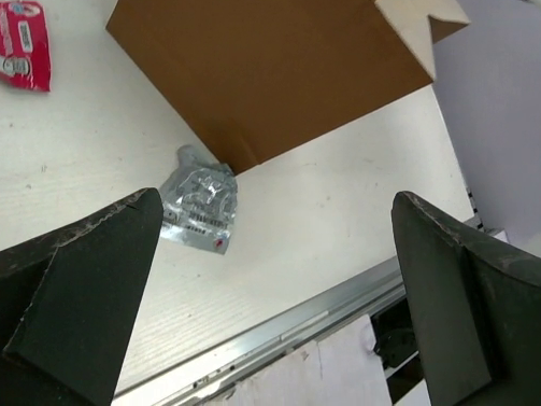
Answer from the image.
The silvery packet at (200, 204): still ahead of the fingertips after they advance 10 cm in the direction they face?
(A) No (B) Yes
(B) Yes
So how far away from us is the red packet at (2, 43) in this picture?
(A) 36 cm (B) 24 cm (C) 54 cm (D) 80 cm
(A) 36 cm
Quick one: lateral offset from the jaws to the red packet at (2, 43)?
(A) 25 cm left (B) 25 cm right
(A) 25 cm left
